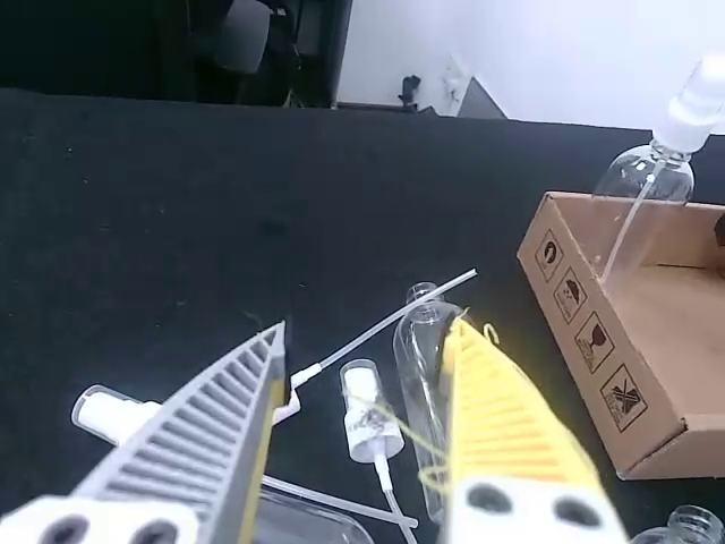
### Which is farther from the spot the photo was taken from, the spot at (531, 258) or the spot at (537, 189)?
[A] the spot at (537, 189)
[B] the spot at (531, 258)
A

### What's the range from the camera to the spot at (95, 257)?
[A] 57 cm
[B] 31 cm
B

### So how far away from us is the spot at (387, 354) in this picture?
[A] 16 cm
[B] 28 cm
B

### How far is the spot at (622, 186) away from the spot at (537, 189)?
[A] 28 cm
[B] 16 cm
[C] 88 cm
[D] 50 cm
B

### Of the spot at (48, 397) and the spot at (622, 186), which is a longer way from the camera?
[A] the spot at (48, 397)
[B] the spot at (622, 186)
B

